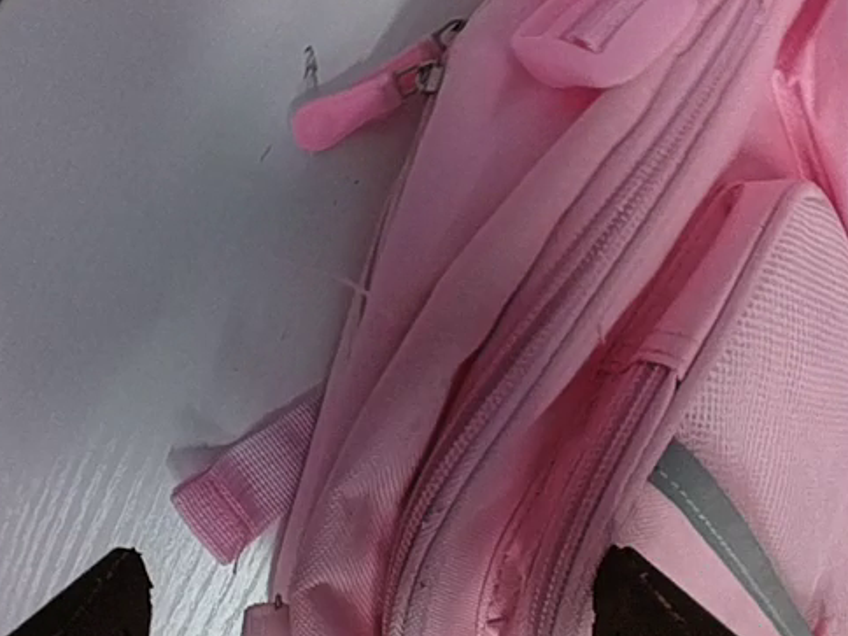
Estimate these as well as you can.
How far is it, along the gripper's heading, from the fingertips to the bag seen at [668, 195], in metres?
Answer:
Something like 0.042 metres.
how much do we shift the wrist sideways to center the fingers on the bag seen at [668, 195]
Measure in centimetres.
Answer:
5.6 centimetres right, approximately.
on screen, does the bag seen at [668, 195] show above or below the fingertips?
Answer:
The bag seen at [668, 195] appears above the fingertips in the photo.
